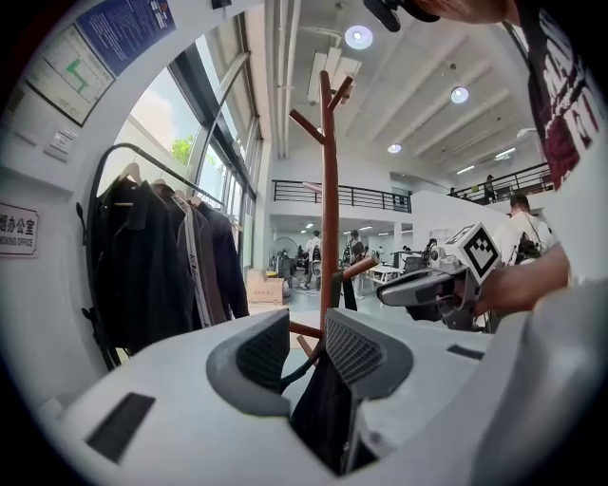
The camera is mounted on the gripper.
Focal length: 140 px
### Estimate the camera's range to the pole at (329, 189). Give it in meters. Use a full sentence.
Seen from the camera, the pole at (329, 189) lies at a depth of 0.256 m.

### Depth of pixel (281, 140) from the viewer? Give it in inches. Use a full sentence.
The estimated depth of pixel (281, 140) from the camera is 157.0 in.

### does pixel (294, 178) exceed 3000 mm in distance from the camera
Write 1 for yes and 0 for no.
1

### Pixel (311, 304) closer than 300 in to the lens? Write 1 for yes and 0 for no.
1

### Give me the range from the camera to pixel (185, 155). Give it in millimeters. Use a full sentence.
The estimated depth of pixel (185, 155) from the camera is 977 mm.

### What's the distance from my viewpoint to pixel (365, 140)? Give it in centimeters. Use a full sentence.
Pixel (365, 140) lies at roughly 475.7 cm from the camera.

